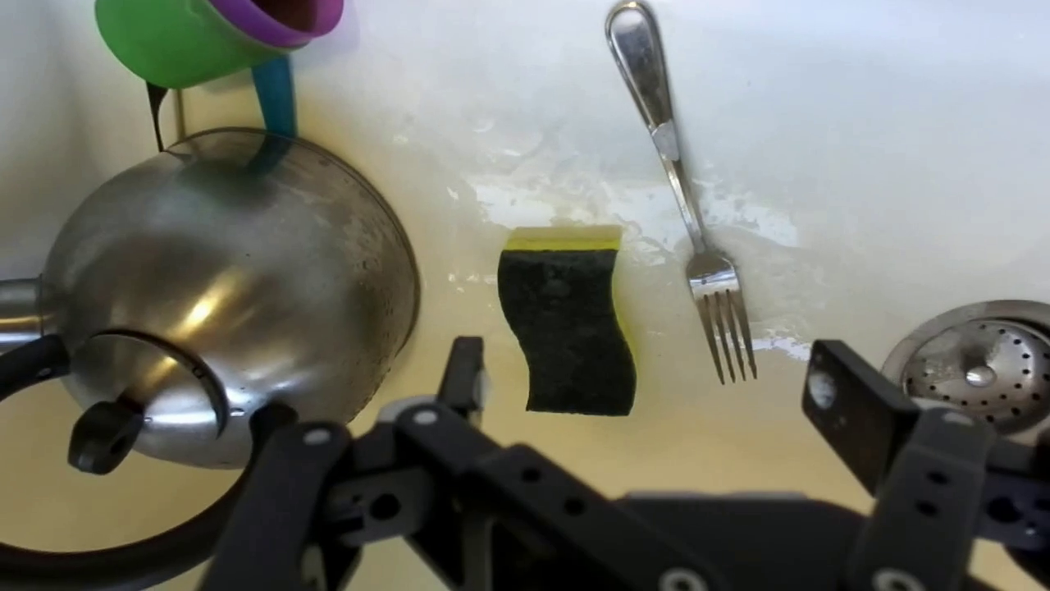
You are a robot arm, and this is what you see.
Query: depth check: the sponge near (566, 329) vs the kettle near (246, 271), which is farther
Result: the sponge
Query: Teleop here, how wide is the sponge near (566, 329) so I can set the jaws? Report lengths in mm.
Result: about 65 millimeters
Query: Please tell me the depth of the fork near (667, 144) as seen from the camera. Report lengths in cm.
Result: about 31.1 centimeters
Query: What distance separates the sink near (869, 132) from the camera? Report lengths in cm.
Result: about 29.1 centimeters
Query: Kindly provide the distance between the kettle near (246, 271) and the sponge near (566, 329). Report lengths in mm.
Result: about 175 millimeters
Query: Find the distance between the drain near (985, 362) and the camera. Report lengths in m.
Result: about 0.345 meters
